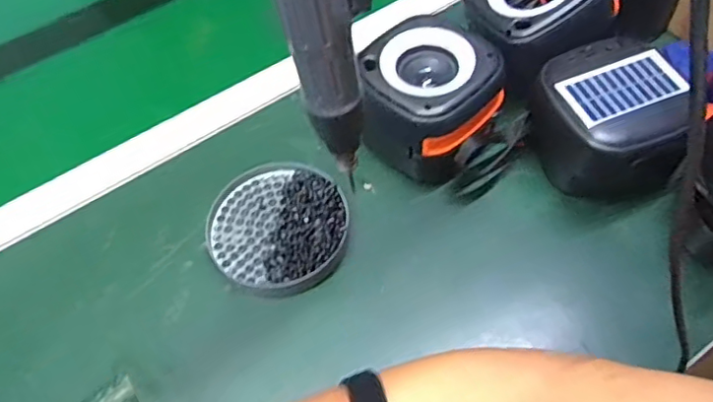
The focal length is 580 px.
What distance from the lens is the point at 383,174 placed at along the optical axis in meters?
0.500

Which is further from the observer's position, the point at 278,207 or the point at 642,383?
the point at 278,207

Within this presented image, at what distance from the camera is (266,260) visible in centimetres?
45.3

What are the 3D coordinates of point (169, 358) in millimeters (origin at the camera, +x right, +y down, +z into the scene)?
(-140, 118, 431)

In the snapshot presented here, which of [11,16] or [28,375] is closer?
[28,375]

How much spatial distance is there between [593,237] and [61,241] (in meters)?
0.445

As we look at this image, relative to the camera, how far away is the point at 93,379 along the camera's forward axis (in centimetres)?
42.4

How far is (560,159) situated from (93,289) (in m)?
0.392

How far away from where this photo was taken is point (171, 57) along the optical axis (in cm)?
109.2

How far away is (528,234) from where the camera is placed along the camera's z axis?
0.478 metres

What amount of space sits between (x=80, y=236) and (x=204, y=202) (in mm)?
108

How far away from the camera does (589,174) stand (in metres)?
0.441

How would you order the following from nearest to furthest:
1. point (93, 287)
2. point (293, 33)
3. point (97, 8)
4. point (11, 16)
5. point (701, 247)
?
point (293, 33) → point (701, 247) → point (93, 287) → point (11, 16) → point (97, 8)

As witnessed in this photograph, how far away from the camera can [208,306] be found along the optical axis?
450 millimetres

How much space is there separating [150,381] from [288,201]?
172mm

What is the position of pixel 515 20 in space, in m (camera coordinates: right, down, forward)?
(0.129, -0.146, 0.466)

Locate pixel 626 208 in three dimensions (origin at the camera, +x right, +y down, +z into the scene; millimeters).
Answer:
(214, 6, 455)

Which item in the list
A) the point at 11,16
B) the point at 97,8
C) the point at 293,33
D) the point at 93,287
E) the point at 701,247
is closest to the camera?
the point at 293,33

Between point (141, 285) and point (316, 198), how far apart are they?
15.8cm

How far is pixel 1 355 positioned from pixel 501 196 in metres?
0.416

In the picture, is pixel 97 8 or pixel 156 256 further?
pixel 97 8

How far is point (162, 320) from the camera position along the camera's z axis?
0.448m

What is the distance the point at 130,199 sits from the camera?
0.506 metres
